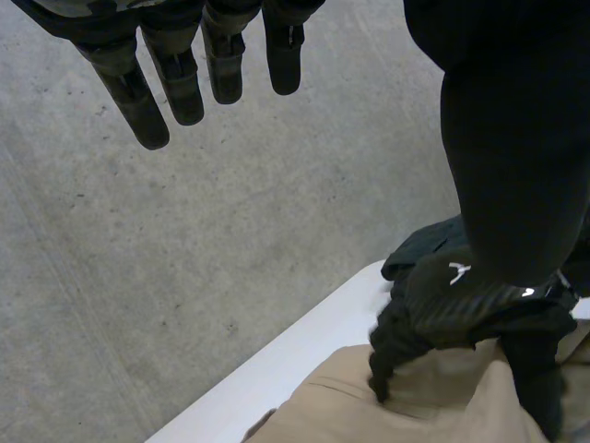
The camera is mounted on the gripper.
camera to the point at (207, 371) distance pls About 27.2 inches from the camera.
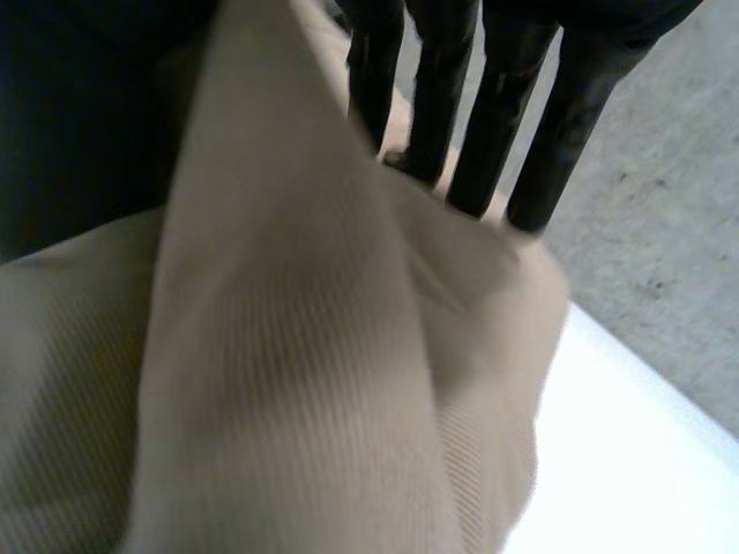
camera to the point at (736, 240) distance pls About 18.9 inches from the camera.
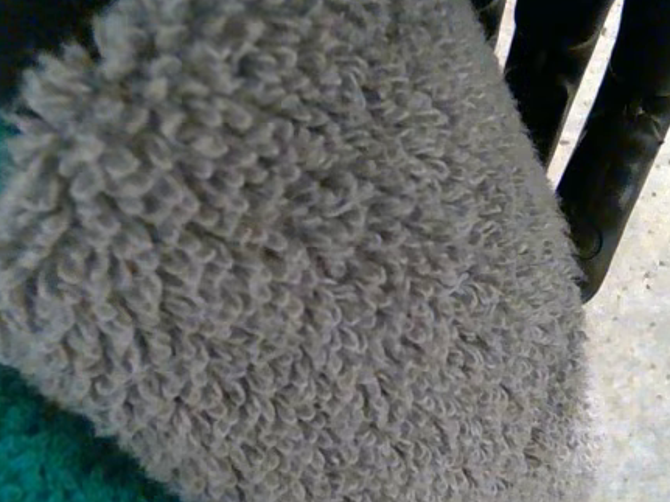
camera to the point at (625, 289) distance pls About 20.0 inches from the camera.
